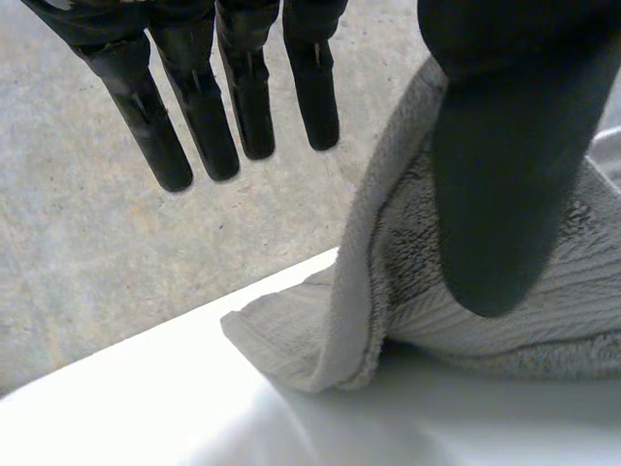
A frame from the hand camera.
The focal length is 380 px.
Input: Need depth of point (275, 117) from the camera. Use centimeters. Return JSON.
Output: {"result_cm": 61.4}
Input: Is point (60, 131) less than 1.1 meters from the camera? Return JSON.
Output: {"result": true}
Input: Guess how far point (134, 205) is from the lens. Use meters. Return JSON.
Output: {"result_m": 0.545}
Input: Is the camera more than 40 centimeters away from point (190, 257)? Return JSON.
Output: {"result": true}
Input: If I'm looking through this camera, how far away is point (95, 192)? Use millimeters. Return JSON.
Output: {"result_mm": 528}
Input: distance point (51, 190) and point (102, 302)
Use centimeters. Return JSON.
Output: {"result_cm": 16.6}
